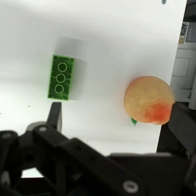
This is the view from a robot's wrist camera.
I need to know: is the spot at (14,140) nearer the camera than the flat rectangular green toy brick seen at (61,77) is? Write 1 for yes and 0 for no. 1
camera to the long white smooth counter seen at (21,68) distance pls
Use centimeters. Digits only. 29.4
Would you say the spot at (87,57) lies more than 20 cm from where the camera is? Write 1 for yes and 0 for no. 1
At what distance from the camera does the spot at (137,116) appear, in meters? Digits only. 0.307
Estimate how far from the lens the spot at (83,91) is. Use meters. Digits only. 0.327
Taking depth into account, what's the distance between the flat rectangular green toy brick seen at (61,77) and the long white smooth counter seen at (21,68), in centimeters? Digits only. 6.3
